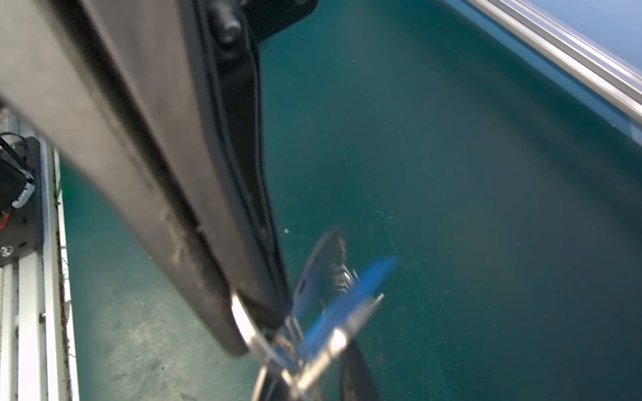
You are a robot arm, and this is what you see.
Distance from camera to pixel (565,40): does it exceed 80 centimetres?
No

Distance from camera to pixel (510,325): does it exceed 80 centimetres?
No

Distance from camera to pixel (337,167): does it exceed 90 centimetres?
No

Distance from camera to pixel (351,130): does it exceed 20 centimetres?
Yes

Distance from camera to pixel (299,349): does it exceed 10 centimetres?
No

